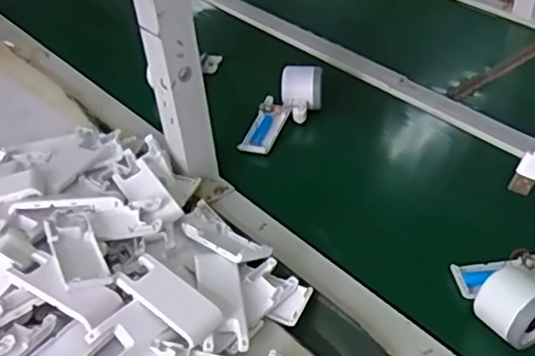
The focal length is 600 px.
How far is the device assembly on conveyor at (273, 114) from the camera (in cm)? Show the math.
Opposite edges: (315, 66), (256, 154)
Actual size ≈ 14.1 cm
Apparent size = √((315 − 256)² + (154 − 66)²) = 106 px
Distance from the camera = focal length × actual size / apparent size = 600 × 14.1 / 106 = 79.8 cm
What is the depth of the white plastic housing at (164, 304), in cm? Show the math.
Opposite edges: (138, 259), (219, 326)
Actual size ≈ 9.0 cm
Apparent size = √((219 − 138)² + (326 − 259)²) = 105 px
Distance from the camera = focal length × actual size / apparent size = 600 × 9.0 / 105 = 51.4 cm
